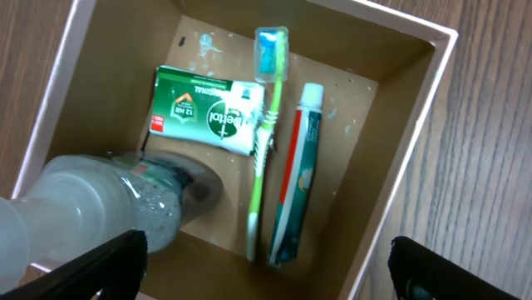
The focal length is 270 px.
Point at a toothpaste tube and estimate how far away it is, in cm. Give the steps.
Location: (300, 167)
Edges: (282, 261), (316, 84)
Apparent size = √((316 − 282)² + (261 − 84)²) = 180 px
True size ≈ 14.6 cm
Distance = focal length × true size ÷ apparent size = 270 × 14.6 ÷ 180 = 21.9 cm
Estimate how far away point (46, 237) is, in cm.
10.0
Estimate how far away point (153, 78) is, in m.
0.228
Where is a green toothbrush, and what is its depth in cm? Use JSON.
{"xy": [270, 58], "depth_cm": 18.7}
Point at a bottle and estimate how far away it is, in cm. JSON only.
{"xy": [96, 197], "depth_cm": 11.8}
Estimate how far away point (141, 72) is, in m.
0.210
